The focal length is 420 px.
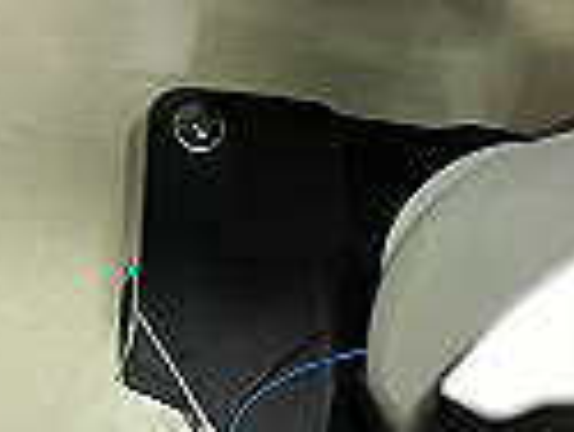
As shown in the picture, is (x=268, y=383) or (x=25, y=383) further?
(x=25, y=383)

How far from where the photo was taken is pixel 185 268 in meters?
0.42

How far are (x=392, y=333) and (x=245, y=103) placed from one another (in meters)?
0.39

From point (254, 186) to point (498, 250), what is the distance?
355 mm

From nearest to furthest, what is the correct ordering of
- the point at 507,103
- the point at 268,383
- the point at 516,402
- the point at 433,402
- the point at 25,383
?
the point at 433,402 → the point at 516,402 → the point at 268,383 → the point at 25,383 → the point at 507,103

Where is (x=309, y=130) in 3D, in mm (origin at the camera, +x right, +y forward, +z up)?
(28, 499, 102)

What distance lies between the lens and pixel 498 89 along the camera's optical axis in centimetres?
100.3

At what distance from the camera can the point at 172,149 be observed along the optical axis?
448mm

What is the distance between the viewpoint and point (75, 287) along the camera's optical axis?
0.67 metres

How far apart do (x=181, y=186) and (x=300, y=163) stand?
5.35 inches

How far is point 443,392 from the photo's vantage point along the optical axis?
0.379ft

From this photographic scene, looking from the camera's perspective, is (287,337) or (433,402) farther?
(287,337)

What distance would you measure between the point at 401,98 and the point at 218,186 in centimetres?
61.1

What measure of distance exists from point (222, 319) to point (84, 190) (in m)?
0.41

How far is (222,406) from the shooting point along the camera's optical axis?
0.39 meters

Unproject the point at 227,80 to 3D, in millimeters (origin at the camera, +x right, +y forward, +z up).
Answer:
(-112, 798, 257)

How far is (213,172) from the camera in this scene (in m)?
0.46

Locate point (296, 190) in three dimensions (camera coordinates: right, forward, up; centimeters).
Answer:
(1.1, 47.3, 2.9)

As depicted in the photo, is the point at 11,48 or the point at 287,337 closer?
the point at 287,337

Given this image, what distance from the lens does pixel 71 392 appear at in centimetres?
65.1

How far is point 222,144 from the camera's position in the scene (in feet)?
1.53

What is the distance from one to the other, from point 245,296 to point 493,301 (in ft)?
1.08

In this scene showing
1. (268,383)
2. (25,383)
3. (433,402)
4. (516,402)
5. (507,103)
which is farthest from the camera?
(507,103)
